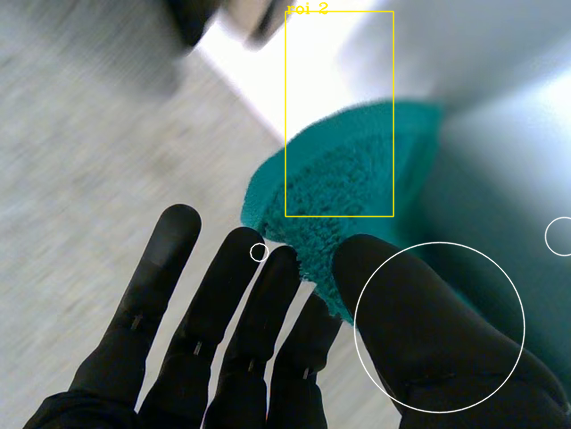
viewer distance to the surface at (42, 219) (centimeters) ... 46.4
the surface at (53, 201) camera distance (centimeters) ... 47.3
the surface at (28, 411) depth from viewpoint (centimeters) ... 42.4
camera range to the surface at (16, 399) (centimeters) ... 42.1
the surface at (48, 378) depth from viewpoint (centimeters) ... 43.5
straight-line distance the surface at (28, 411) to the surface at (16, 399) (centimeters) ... 2.1
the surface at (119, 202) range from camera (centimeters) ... 50.3
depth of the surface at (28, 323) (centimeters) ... 43.8
